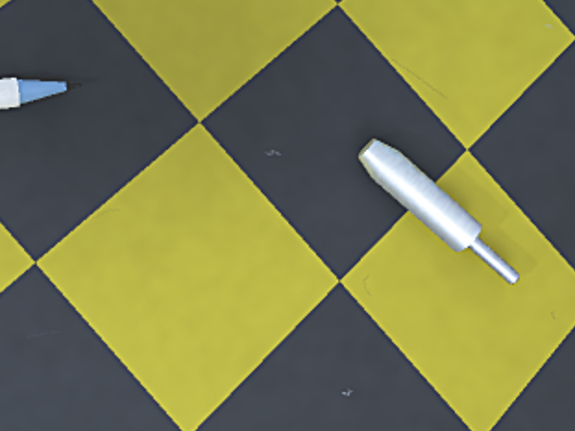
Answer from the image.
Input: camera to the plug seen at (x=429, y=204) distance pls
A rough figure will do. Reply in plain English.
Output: Around 251 millimeters.
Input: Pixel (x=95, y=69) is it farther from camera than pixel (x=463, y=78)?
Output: No.
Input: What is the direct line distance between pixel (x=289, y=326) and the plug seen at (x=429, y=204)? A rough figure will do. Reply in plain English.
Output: 51 millimeters
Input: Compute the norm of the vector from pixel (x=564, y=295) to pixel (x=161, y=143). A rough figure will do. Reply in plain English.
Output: 125 millimeters
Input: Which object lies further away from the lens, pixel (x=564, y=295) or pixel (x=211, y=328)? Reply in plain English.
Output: Pixel (x=564, y=295).
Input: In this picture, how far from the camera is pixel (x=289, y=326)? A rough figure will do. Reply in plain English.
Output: 242 millimeters.
